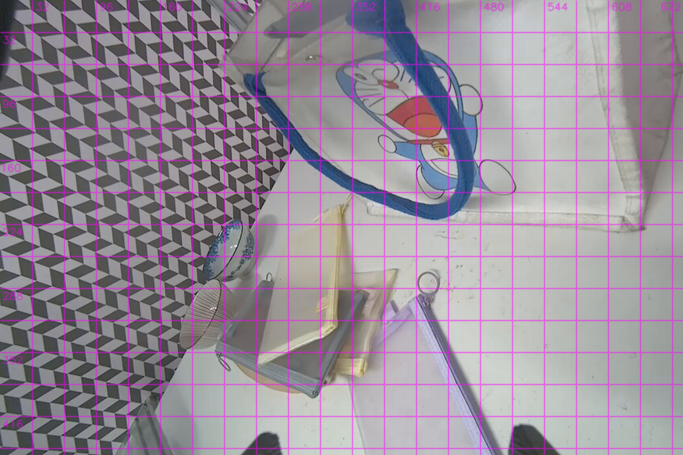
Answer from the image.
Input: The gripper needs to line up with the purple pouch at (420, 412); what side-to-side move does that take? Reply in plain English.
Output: Close to 3.5 cm right.
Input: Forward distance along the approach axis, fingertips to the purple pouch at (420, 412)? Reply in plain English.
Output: It's 14.7 cm.
